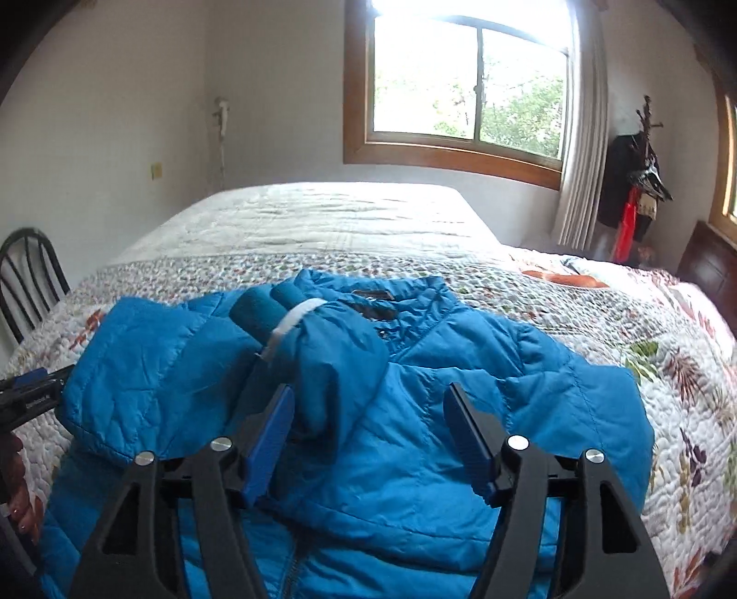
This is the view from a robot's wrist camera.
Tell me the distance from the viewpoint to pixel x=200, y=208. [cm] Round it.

About 82 centimeters

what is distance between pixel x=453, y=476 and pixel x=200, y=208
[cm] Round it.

About 104 centimeters

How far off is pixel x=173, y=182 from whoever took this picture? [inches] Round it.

About 50 inches

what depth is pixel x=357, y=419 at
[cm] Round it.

About 16 centimeters

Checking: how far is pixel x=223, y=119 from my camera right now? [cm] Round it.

About 123 centimeters

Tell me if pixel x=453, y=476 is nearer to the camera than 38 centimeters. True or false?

True

